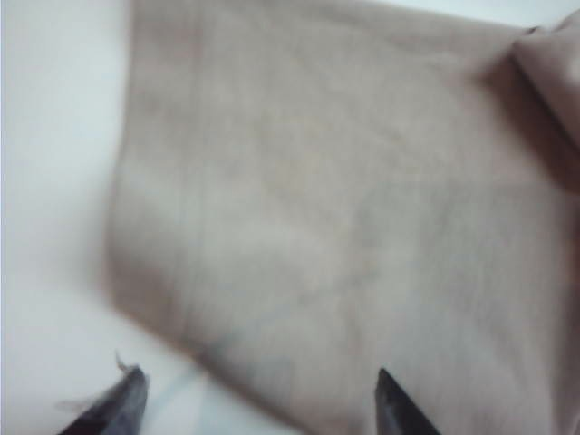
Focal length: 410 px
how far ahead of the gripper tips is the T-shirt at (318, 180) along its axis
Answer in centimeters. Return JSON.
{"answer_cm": 8.0}
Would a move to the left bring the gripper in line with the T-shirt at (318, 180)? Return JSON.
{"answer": false}
